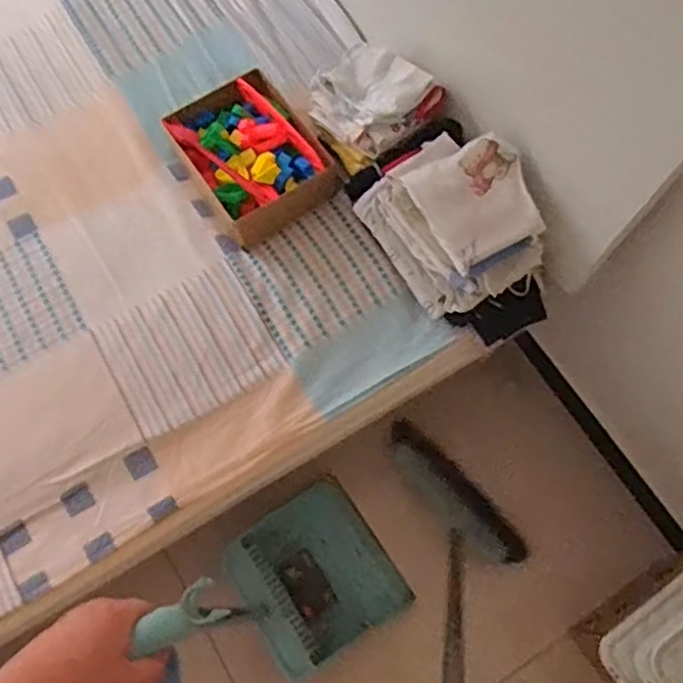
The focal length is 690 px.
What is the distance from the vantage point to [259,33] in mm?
1114

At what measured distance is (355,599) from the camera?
4.071ft

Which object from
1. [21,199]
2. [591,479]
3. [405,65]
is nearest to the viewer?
[405,65]

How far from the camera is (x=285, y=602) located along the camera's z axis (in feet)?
4.004

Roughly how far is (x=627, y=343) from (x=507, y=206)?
1.720 feet

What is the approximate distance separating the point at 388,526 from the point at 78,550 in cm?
60.6

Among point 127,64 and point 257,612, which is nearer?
point 127,64

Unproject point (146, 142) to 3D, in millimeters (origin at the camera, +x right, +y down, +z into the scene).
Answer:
(-294, -300, 1037)

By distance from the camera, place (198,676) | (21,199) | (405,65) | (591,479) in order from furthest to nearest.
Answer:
(591,479) → (198,676) → (21,199) → (405,65)

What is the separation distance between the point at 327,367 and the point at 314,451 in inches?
4.51

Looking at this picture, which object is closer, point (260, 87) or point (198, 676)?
point (260, 87)

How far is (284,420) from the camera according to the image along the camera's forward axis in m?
0.904

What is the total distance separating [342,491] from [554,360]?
486mm

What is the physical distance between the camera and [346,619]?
122.8 centimetres

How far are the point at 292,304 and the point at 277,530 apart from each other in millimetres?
495

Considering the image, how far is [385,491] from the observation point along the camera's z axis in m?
1.306

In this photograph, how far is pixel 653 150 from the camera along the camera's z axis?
102.6 cm

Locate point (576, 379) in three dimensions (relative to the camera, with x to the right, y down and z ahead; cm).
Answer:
(45.1, 7.4, 132.1)

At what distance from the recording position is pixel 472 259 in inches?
32.96

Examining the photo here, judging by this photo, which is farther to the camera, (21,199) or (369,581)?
(369,581)

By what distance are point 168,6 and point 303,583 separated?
100.8 centimetres

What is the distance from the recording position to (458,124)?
96.6 centimetres

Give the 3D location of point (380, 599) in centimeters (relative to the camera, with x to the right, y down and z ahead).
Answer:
(7.1, 46.6, 124.0)
